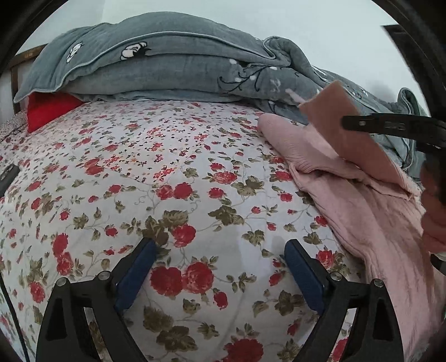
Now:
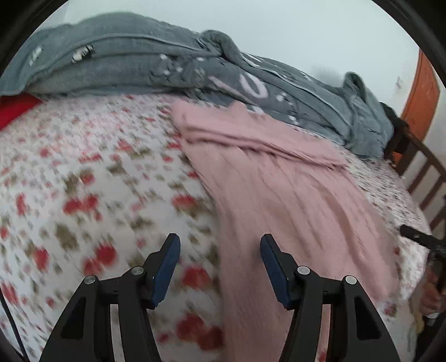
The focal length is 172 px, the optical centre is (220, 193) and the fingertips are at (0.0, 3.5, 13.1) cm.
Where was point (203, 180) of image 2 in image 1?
[337, 230]
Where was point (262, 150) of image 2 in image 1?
[363, 182]
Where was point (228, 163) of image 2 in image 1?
[354, 203]
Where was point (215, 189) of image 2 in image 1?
[361, 247]
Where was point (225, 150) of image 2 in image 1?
[340, 185]
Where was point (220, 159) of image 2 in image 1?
[344, 198]
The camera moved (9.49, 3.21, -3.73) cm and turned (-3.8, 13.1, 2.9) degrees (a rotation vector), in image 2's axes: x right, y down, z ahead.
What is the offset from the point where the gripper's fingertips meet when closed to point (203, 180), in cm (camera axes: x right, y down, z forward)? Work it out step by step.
Match in image 1: (337, 230)
Lens distortion: too large to triangulate
Estimated depth ~ 18.6 cm
Right of the camera = (x - centre x) * depth / focal length = (203 - 220) * 18.6 / 172 = -1.8 cm
Down from the camera = (y - centre y) * depth / focal length = (180 - 193) * 18.6 / 172 = -1.4 cm
Offset = (right, down, depth) - fingertips = (-1.8, -1.4, 18.6) - (0.0, 3.5, 13.1) = (-1.8, -4.9, 5.5) cm
Between the fingers? no
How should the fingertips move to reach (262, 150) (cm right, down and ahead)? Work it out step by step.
Match in image 1: (363, 182)
Lens distortion: too large to triangulate
Estimated depth ~ 25.8 cm
Right of the camera ~ 6.6 cm
Down from the camera ~ -6.7 cm
Offset = (right, down, depth) - fingertips = (6.6, -6.7, 25.8) - (0.0, 3.5, 13.1) = (6.6, -10.2, 12.7) cm
Between the fingers? no
